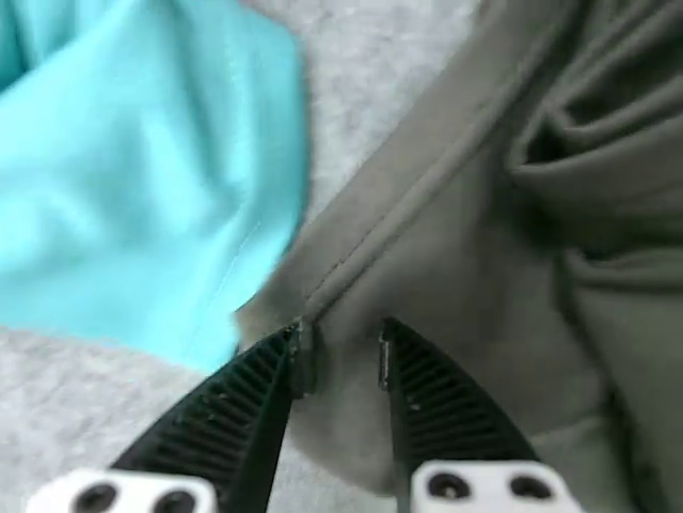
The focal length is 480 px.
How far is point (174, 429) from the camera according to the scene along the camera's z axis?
88 mm

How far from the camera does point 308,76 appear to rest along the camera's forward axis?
0.118m

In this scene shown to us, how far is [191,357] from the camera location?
0.434ft

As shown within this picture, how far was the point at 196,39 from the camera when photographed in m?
0.104

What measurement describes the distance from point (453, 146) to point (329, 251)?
0.131ft

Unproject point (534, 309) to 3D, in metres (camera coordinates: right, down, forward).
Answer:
(0.055, 0.015, 0.131)

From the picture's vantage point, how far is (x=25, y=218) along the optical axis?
0.106 metres

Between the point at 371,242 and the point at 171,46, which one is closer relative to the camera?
the point at 171,46

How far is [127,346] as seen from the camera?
134 millimetres

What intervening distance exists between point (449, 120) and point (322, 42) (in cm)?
3.6

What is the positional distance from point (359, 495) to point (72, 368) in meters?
0.093

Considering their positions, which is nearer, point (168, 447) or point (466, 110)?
point (168, 447)

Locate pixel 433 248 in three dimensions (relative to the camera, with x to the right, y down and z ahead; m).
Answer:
(0.026, -0.001, 0.123)

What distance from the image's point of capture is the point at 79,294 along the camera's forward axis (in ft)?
0.394

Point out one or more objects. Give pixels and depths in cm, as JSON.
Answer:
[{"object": "olive shirt", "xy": [448, 236], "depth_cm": 12.3}, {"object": "teal cloth", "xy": [129, 160], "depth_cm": 10.6}]

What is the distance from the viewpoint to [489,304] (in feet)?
0.427
